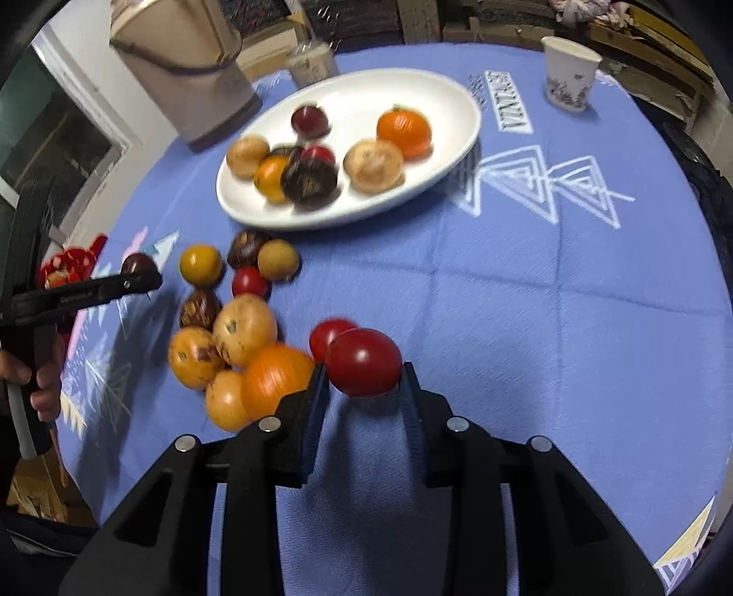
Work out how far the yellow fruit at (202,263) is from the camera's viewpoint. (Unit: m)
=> 0.199 m
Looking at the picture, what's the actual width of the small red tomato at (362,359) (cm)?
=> 3.1 cm
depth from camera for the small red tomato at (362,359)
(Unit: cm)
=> 10.9 cm
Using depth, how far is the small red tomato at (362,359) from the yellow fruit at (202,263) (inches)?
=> 6.5 in
